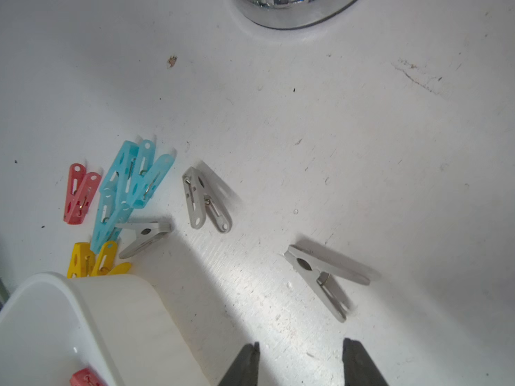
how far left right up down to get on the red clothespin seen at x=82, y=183 0.206 m left / 0.009 m up
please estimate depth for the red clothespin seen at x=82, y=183 0.237 m
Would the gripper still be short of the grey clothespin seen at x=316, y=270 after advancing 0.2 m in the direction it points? nope
